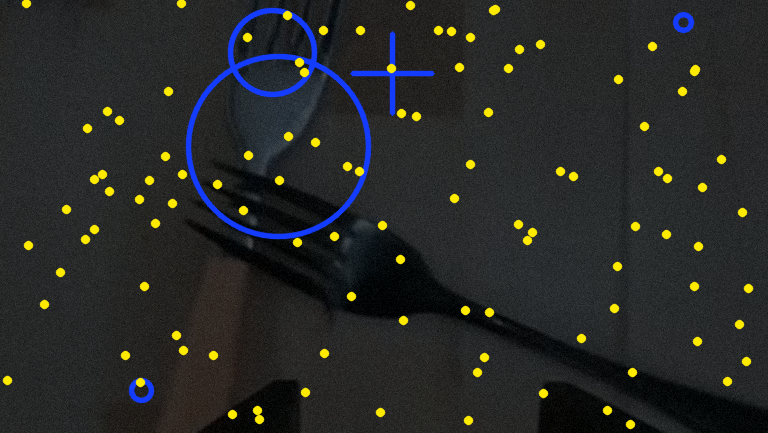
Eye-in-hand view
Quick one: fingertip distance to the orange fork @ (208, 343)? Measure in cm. 8.4
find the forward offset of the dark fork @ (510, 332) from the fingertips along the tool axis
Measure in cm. 6.9
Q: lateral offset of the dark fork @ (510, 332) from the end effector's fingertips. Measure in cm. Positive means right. +2.8
